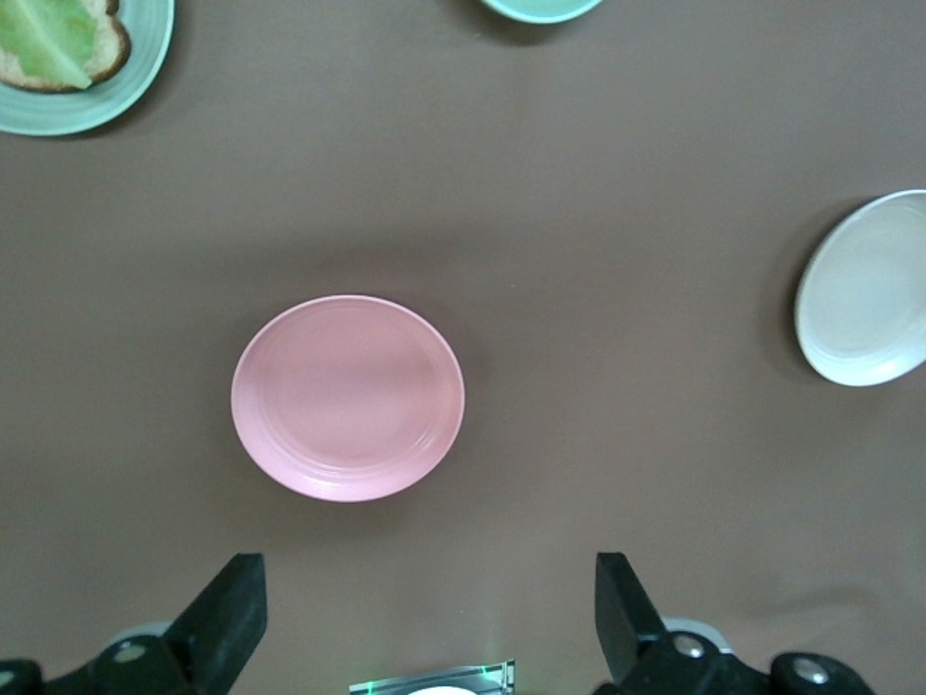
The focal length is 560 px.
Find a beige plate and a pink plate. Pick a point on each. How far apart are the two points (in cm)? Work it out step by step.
Beige plate: at (865, 290), depth ≈ 55.8 cm
Pink plate: at (347, 398), depth ≈ 51.0 cm
Difference in the image plane ≈ 51.9 cm
Depth difference = 55.8 − 51.0 = 4.8 cm
Total distance = √(difference in the image plane² + depth difference²) = √(51.9² + 4.8²) = 52.1 cm
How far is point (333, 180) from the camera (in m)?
0.443
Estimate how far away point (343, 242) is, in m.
0.461
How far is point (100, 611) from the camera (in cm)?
54.6
